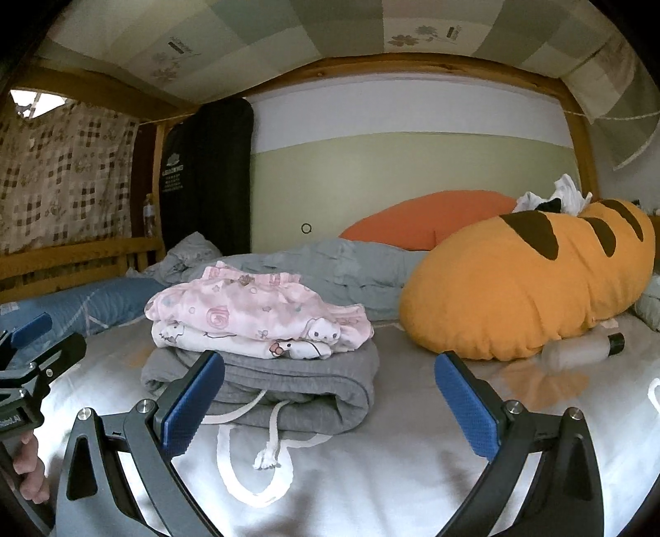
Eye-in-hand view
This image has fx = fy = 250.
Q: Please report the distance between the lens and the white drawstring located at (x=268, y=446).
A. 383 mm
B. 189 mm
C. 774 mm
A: B. 189 mm
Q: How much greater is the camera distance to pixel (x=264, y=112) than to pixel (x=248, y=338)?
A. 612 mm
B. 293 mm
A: A. 612 mm
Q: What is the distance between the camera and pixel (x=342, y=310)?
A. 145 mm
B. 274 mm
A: B. 274 mm
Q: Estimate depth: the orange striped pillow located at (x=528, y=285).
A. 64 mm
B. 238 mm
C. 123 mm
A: B. 238 mm
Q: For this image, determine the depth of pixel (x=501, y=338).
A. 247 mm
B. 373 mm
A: A. 247 mm
